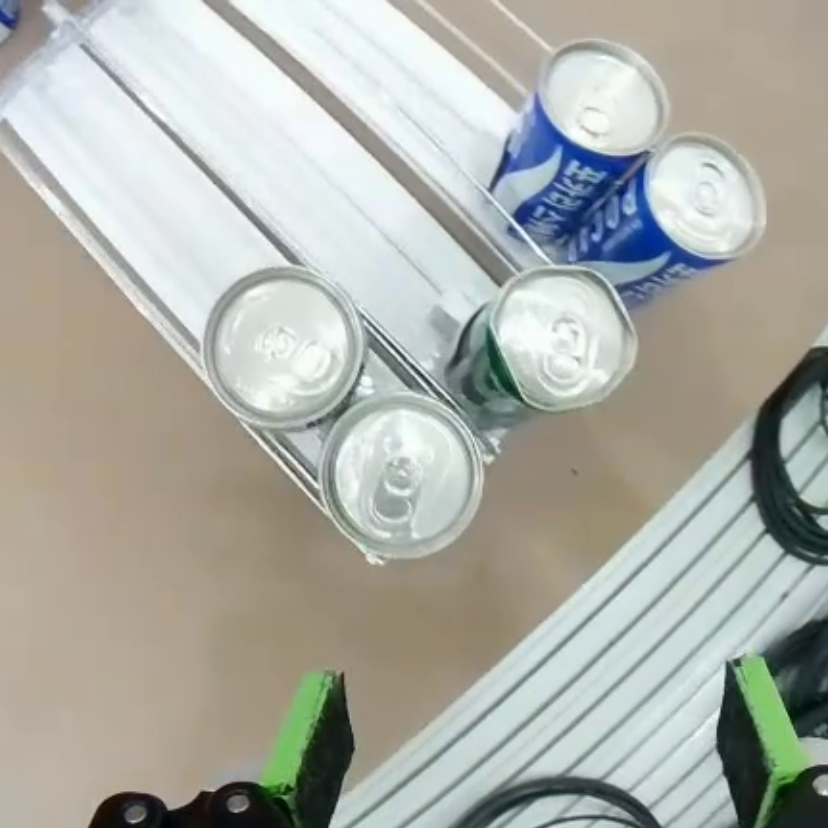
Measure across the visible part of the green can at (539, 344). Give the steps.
True span ≈ 5.0 cm
Edge pixels: (494, 299), (596, 401)
Span in pixels = √((596 − 494)² + (401 − 299)²) = 144 px
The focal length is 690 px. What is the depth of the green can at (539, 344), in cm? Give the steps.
Depth = focal length × true span / span in pixels = 690 × 5.0 / 144 = 24.0 cm
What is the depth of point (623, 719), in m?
0.549
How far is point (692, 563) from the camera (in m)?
0.545
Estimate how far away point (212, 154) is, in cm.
34.5
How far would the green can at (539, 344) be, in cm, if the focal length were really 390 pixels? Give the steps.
Depth = focal length × true span / span in pixels = 390 × 5.0 / 144 = 13.5 cm
